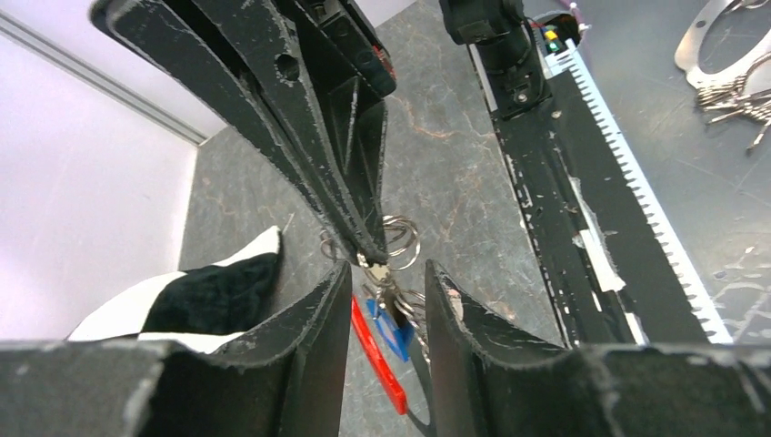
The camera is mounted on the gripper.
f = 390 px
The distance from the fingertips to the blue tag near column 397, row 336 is 1.3 in.
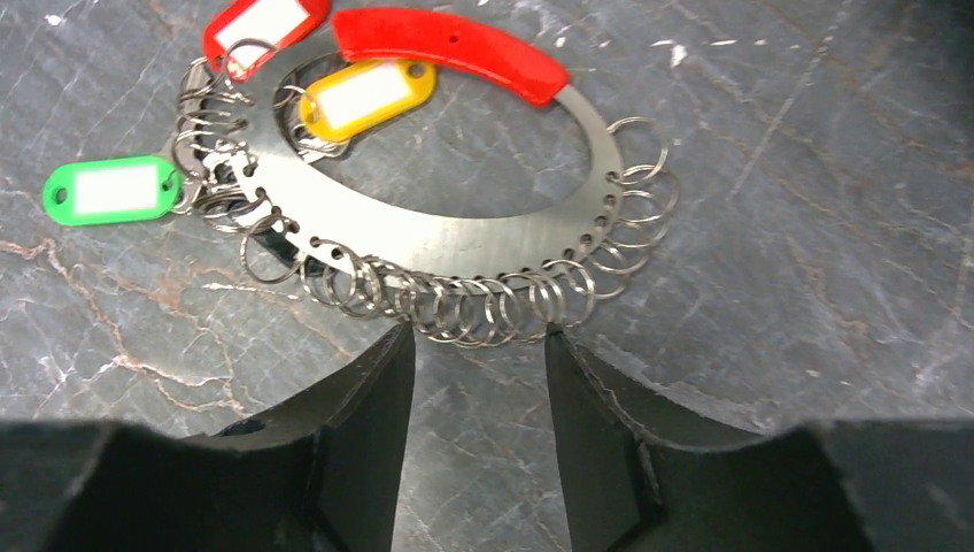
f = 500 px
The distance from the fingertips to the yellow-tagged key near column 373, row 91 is 3.5 in.
